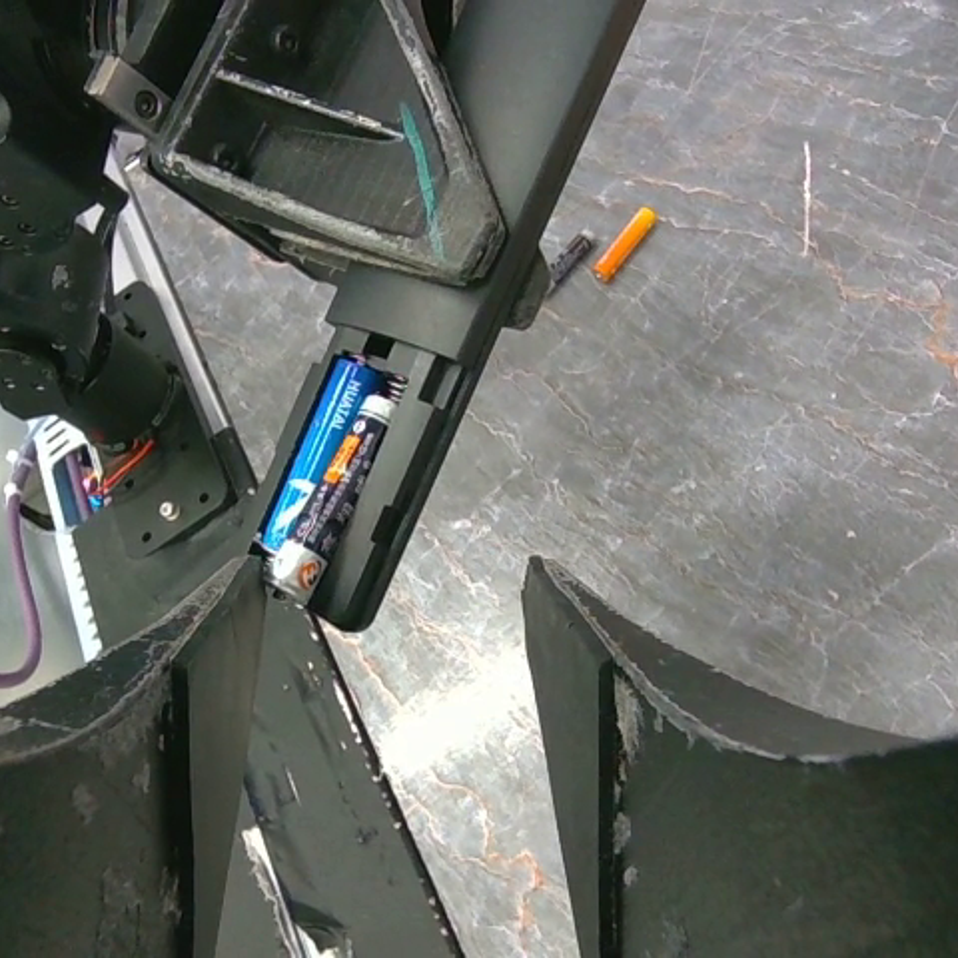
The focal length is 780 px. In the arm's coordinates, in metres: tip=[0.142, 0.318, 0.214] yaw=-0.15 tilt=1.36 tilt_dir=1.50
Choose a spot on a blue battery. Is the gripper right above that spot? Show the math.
Blue battery: pixel (314, 444)
Spot straight below the gripper: (391, 575)
Offset right in the image ≈ -0.012 m
Offset up in the image ≈ 0.026 m
Image right, in the arm's axes = (cos(yaw), sin(yaw)) = (cos(-0.15), sin(-0.15)) = (0.989, -0.149)
Image up, in the arm's axes = (-sin(yaw), cos(yaw)) = (0.149, 0.989)
Move = offset right × image right + offset up × image up = -0.012 × (0.989, -0.149) + 0.026 × (0.149, 0.989) = (-0.008, 0.028) m
Goal = tip + move = (0.142, 0.318) + (-0.008, 0.028) = (0.134, 0.346) m
Distance to move = √((-0.008)² + 0.028²) = 0.029 m
Lined up (within 0.02 m)? 0.029 ≥ 0.02, so no
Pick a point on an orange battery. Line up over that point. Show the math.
Orange battery: pixel (623, 242)
Spot straight below the gripper: (391, 575)
Offset right in the image ≈ 0.052 m
Offset up in the image ≈ 0.233 m
Image right, in the arm's axes = (cos(yaw), sin(yaw)) = (cos(-0.15), sin(-0.15)) = (0.989, -0.149)
Image up, in the arm's axes = (-sin(yaw), cos(yaw)) = (0.149, 0.989)
Move = offset right × image right + offset up × image up = 0.052 × (0.989, -0.149) + 0.233 × (0.149, 0.989) = (0.086, 0.223) m
Goal = tip + move = (0.142, 0.318) + (0.086, 0.223) = (0.228, 0.541) m
Distance to move = √(0.086² + 0.223²) = 0.239 m
Lined up before the move (within 0.02 m)? 0.239 ≥ 0.02, so no
